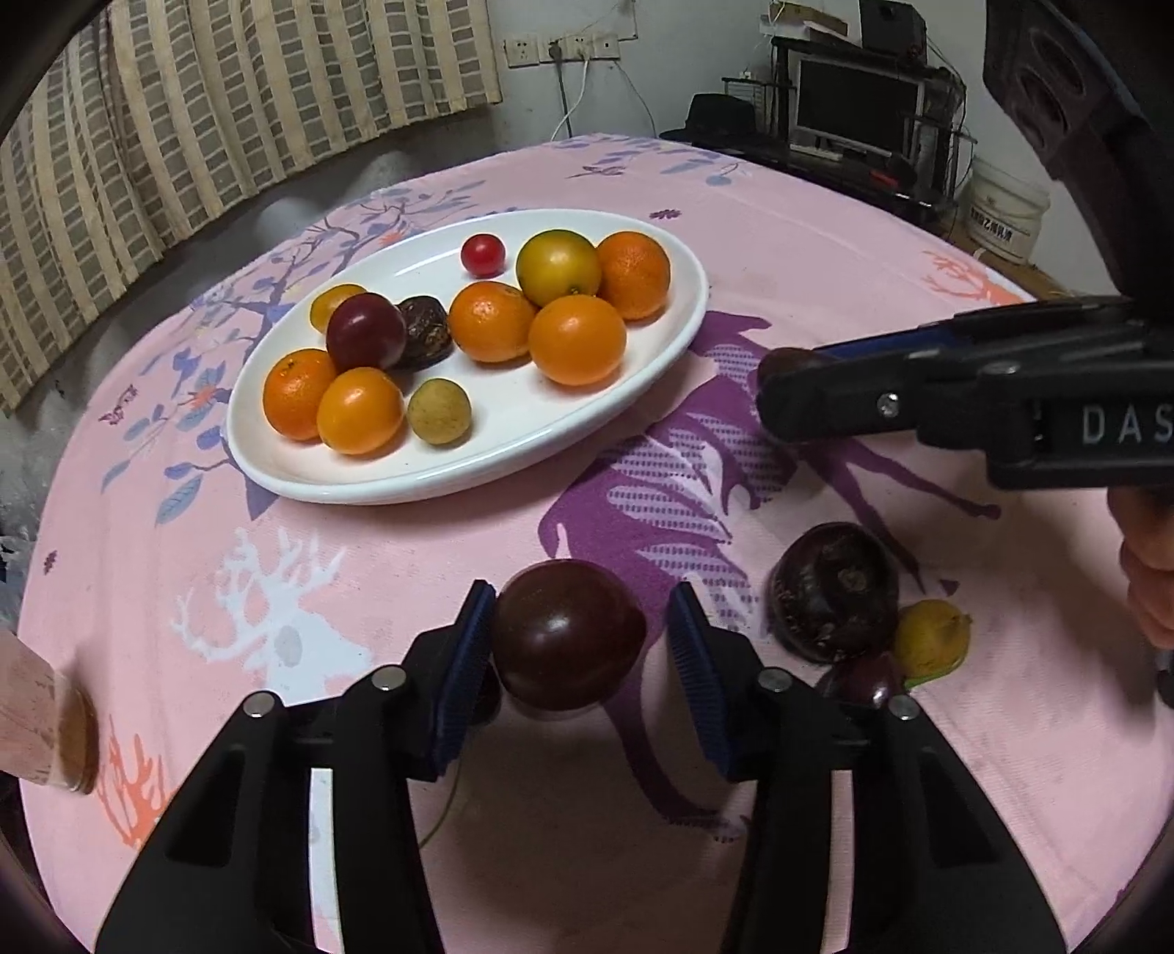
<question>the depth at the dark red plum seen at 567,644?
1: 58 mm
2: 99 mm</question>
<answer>2</answer>
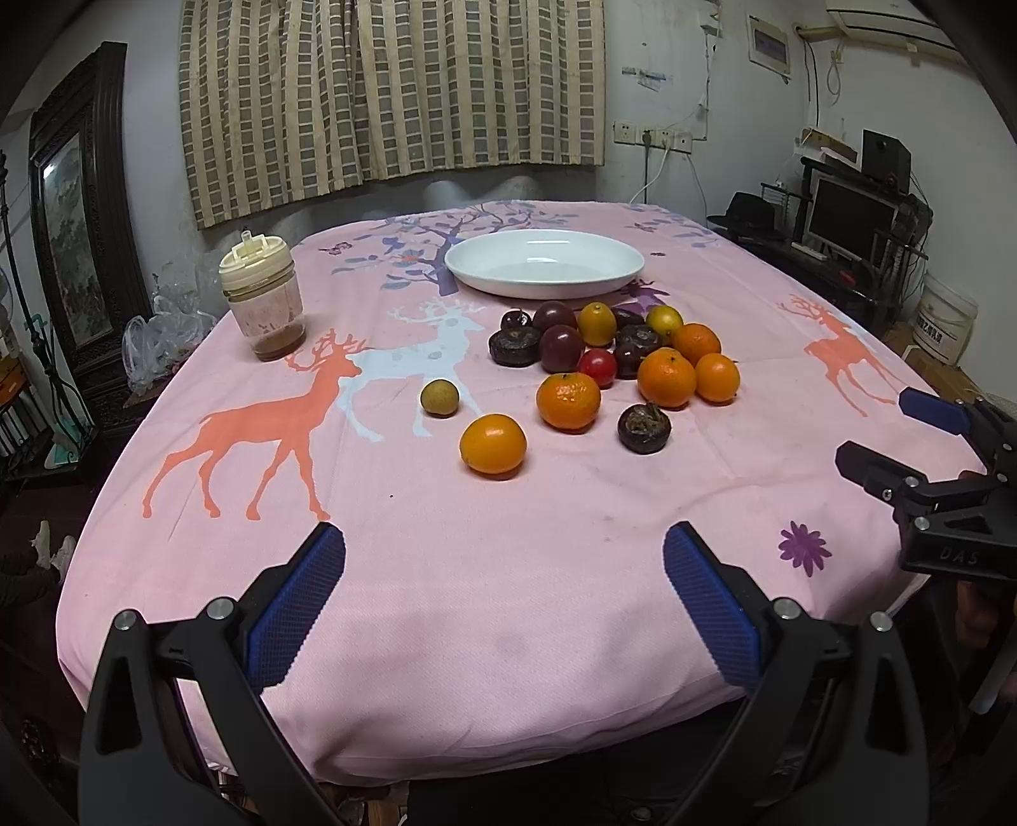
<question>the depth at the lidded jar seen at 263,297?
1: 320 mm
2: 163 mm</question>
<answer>1</answer>
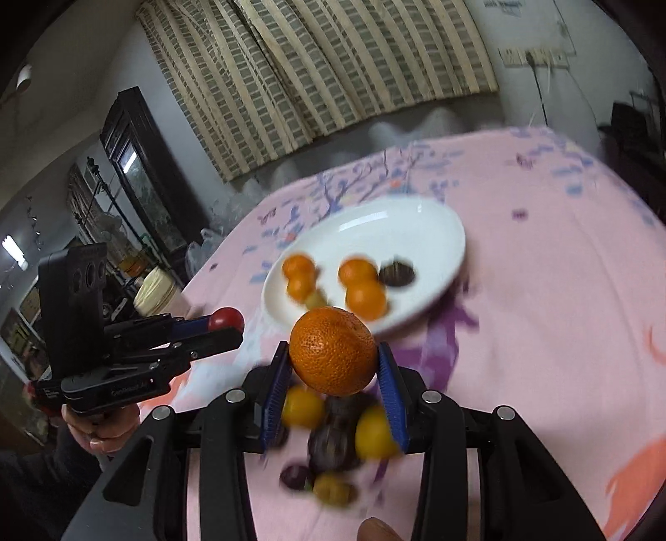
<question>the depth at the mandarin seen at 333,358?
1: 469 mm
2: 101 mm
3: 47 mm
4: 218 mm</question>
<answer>2</answer>
